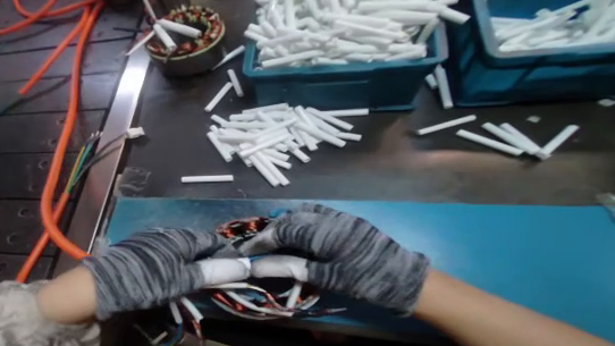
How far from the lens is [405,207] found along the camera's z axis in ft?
1.331

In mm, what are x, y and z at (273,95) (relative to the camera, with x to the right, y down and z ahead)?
(-43, -121, 448)

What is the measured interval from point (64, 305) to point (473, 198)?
1.292ft

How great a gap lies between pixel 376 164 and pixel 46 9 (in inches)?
29.30

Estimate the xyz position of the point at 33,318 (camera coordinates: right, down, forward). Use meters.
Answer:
(-0.160, 0.115, 0.166)

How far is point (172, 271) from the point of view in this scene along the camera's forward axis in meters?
0.211

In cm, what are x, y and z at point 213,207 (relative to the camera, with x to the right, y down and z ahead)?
(-10.7, 5.3, 39.9)

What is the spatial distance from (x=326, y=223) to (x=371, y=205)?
144 millimetres

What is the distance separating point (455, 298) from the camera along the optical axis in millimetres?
264

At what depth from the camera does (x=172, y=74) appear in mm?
534

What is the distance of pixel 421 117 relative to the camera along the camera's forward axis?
482 millimetres

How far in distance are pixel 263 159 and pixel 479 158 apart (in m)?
0.224

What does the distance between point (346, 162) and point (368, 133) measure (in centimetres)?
5.6

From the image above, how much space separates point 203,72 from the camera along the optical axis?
535mm

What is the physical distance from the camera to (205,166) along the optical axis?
0.433 m

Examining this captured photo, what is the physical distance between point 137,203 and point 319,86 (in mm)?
277

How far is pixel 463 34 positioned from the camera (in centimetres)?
49.5

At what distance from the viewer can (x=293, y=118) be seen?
1.500ft
